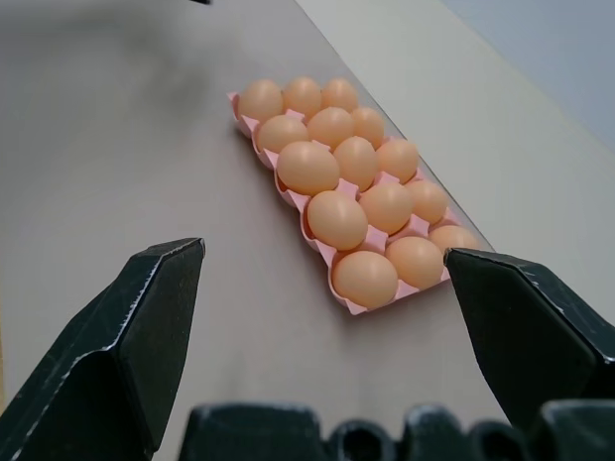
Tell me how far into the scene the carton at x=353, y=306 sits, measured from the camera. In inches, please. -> The camera is 9.9 in from the carton at x=353, y=306.
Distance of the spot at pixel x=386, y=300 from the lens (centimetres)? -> Around 25.7 cm.
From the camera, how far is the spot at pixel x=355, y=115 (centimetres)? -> About 36.3 cm.
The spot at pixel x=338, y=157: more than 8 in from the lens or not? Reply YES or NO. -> YES
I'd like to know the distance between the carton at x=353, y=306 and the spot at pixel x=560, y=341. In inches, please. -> About 7.5 in.
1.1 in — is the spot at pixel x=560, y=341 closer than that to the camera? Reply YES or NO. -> NO
